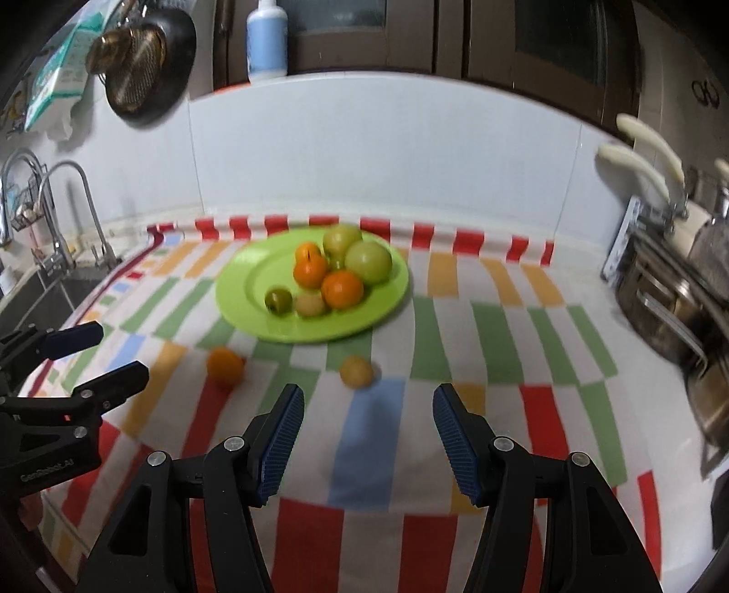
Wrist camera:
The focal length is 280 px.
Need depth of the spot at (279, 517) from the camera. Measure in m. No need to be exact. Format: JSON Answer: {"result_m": 0.13}
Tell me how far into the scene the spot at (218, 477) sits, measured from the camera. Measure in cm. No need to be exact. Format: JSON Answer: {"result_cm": 6}
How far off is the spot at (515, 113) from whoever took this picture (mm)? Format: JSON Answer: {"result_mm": 262}
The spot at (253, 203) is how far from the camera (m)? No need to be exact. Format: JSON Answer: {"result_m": 0.39}
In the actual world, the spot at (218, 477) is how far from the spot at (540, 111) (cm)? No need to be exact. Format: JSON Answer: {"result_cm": 46}
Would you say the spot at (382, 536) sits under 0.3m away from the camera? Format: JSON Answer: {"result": true}
